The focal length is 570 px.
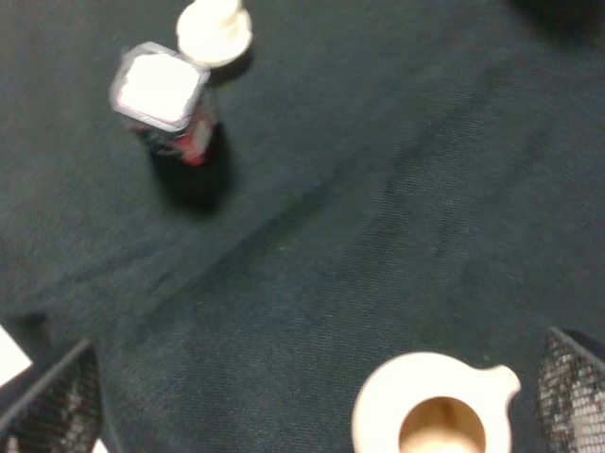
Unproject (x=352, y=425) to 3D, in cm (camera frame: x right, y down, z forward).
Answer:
(3.0, 12.4, 36.2)

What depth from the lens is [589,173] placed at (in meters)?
0.396

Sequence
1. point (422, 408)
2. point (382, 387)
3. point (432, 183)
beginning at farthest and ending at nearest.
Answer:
point (432, 183)
point (422, 408)
point (382, 387)

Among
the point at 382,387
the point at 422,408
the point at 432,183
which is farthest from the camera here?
the point at 432,183

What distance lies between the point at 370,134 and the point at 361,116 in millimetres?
14

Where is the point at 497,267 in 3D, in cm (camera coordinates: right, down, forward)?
(12.8, 2.7, 38.3)

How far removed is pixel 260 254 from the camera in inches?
14.86

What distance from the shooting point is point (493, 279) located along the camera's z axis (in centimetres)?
38.2

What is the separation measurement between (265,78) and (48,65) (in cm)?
14.7

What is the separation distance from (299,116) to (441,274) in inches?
5.64

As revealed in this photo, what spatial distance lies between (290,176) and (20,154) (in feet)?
0.586

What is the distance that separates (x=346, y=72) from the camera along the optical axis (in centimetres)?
40.1

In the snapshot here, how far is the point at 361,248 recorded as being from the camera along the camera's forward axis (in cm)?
38.1

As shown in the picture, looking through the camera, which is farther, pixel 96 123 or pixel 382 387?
pixel 96 123

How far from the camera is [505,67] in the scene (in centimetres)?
40.6

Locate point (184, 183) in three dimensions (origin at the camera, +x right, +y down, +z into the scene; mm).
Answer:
(-80, -29, 384)

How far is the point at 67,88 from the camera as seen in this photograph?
15.45 inches

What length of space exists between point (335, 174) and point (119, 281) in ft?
0.516

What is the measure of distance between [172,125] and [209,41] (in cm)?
9.8

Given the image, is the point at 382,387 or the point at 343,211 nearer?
the point at 382,387

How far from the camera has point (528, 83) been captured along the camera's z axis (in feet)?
1.327

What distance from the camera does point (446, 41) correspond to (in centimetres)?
40.8

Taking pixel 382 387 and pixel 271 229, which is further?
pixel 271 229
